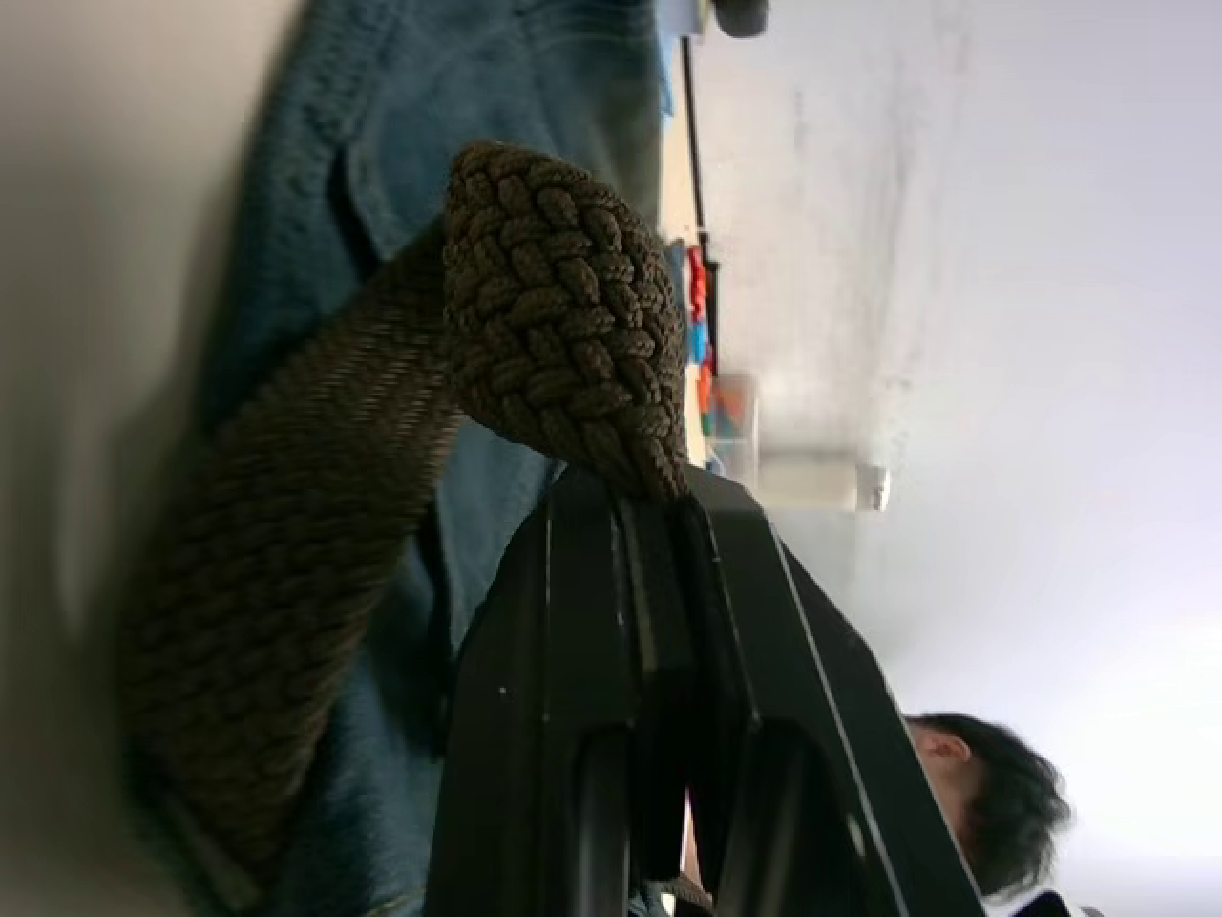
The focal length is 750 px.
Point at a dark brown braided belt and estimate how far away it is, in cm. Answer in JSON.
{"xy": [527, 316], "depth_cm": 8.0}
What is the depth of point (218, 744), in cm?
8.9
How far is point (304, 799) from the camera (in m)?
0.10
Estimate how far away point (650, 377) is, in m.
0.08
